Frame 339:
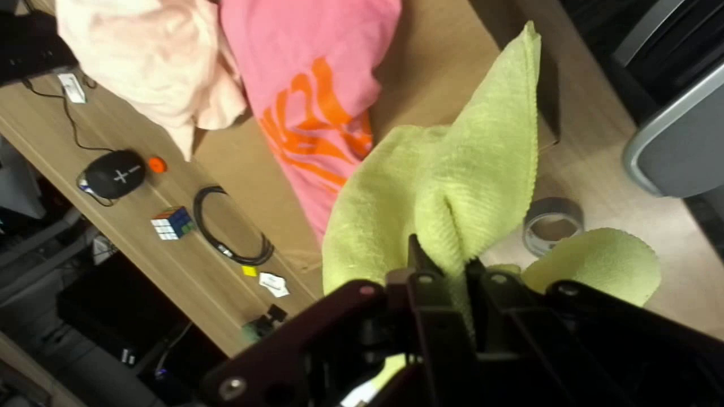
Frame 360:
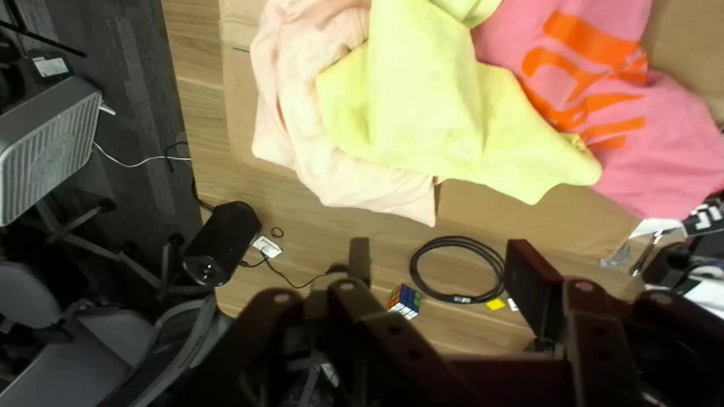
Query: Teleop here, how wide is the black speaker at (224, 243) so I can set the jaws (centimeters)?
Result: 11.1
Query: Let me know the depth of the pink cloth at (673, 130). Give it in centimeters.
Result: 34.5
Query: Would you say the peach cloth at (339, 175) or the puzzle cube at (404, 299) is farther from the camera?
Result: puzzle cube
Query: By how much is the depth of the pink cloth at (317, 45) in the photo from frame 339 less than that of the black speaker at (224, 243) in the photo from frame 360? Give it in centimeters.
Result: 54.3
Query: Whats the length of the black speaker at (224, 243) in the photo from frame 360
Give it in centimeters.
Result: 20.2
